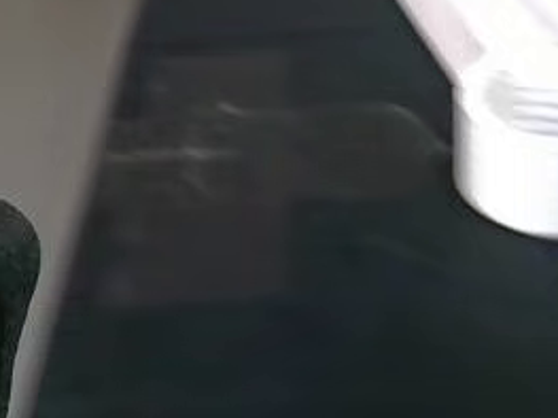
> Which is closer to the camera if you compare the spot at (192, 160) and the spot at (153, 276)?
the spot at (153, 276)
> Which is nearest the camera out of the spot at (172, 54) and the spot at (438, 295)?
the spot at (438, 295)
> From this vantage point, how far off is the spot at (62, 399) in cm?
approximately 22.7cm
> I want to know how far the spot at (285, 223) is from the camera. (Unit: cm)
approximately 27.9cm
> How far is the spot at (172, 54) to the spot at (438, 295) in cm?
approximately 18.4cm
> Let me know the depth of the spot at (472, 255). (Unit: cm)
approximately 26.0cm
